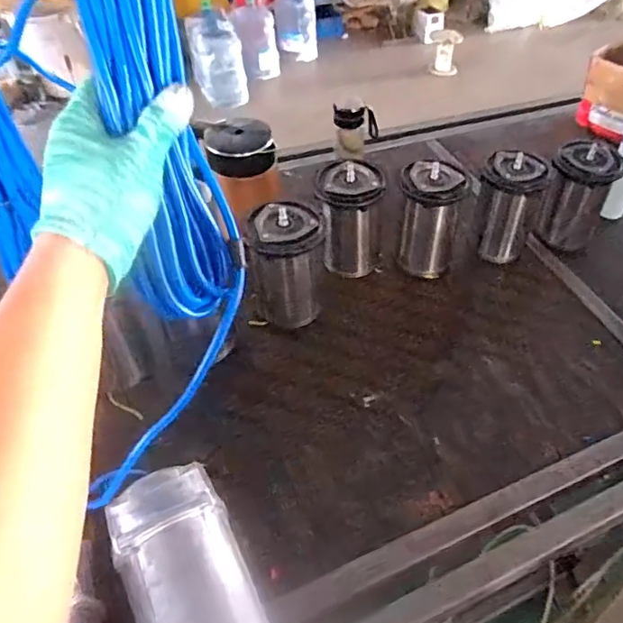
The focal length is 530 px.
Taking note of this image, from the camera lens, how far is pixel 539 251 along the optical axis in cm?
113.4

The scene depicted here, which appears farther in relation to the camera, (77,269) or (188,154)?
(188,154)

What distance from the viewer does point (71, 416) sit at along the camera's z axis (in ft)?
1.114

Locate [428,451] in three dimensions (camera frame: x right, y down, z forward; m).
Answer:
(0.204, 0.235, 0.894)

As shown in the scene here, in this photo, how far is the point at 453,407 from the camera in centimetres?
92.7

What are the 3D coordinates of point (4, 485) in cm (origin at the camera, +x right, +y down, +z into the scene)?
(-15.5, 8.9, 30.2)

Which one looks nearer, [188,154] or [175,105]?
[175,105]

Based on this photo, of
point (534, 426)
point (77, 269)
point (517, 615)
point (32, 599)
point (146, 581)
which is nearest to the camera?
point (32, 599)

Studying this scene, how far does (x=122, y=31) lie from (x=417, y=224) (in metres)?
0.757

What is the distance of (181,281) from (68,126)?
0.128 meters

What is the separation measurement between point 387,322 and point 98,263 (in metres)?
0.835

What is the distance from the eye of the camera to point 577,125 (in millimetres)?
1573

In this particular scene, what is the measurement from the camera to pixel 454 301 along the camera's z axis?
1.137 metres

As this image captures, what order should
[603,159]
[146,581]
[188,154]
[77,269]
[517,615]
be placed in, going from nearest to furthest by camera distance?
[77,269], [188,154], [146,581], [603,159], [517,615]

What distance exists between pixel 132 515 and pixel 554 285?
0.883 m

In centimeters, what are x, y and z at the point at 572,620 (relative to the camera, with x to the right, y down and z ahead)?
(68.5, 80.5, 134.5)

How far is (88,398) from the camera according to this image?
0.352 metres

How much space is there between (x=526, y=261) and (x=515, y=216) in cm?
11.7

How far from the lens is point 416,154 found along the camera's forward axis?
143.2 cm

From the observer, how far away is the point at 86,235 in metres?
0.346

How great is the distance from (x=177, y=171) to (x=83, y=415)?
18.1 centimetres

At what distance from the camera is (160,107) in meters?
0.367

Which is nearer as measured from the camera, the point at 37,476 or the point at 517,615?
the point at 37,476
